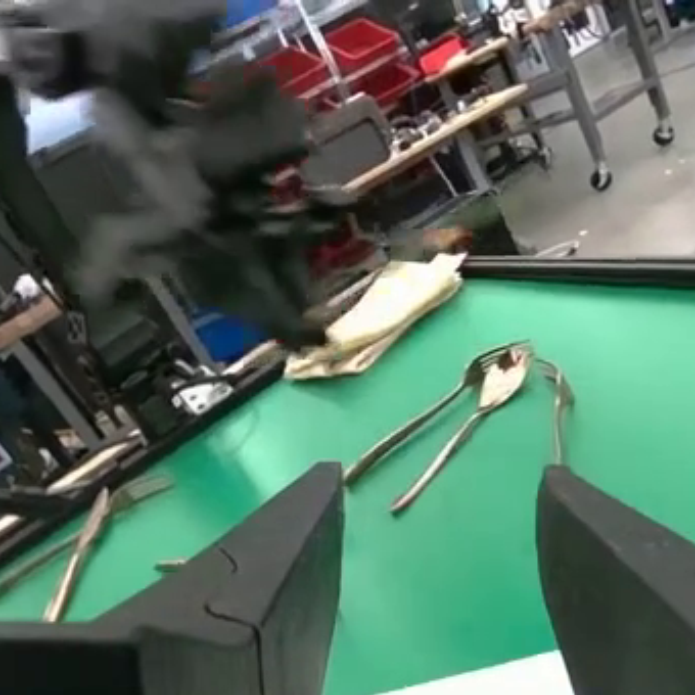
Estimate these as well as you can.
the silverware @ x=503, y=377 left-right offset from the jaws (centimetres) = right 8.2
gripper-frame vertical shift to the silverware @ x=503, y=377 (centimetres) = down 12.0
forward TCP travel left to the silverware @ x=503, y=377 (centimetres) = 36.0
